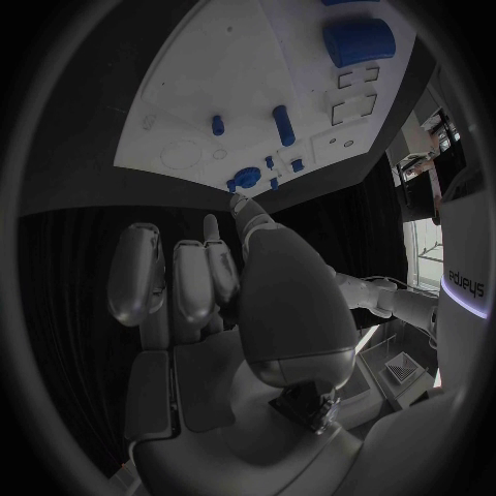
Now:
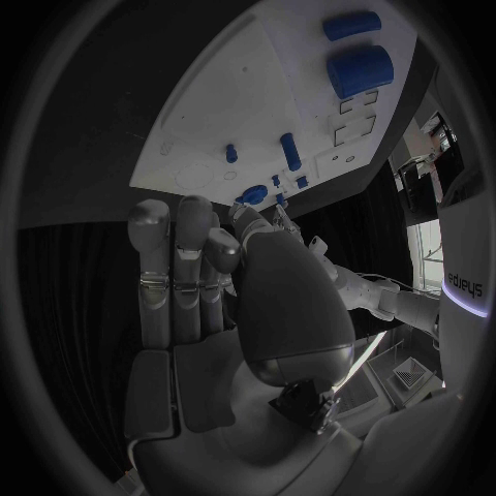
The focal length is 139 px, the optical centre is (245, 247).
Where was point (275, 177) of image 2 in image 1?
[268, 158]
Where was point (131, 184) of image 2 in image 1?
[115, 163]
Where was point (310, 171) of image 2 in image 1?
[306, 153]
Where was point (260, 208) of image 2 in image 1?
[254, 193]
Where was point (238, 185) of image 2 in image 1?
[228, 166]
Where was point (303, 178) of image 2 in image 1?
[298, 161]
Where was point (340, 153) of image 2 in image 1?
[338, 135]
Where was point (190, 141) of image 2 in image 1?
[173, 111]
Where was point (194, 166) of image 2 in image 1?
[180, 143]
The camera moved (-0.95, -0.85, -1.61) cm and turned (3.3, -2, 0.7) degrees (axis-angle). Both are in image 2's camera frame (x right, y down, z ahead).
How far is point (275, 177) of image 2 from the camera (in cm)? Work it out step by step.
Match in image 1: (268, 158)
Lens distortion: too large to triangulate
Estimated depth ≈ 26.7 cm
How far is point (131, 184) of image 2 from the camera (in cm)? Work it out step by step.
Match in image 1: (115, 163)
Lens distortion: too large to triangulate
Estimated depth ≈ 15.5 cm
